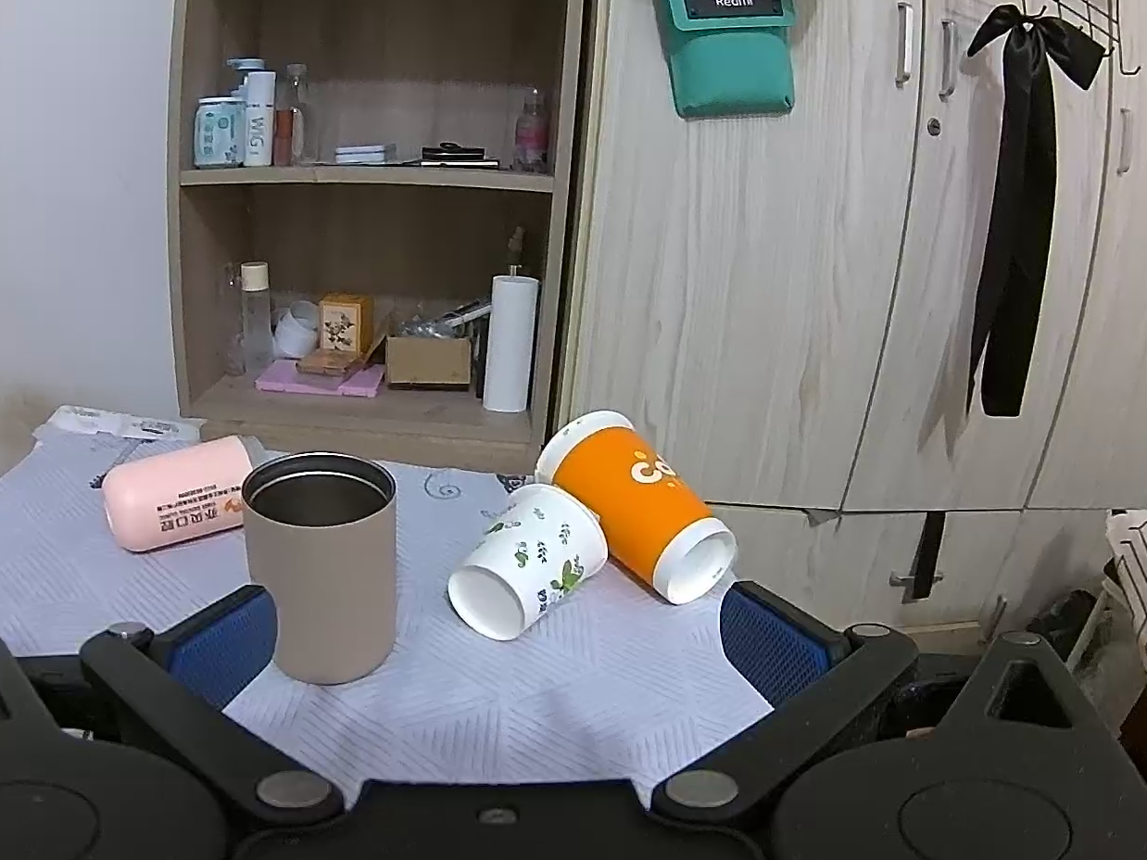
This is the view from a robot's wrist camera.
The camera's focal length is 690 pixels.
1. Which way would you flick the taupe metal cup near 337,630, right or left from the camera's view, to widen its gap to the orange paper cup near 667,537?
left
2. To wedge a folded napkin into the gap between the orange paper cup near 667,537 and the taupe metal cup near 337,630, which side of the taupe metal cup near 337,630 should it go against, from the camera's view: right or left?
right
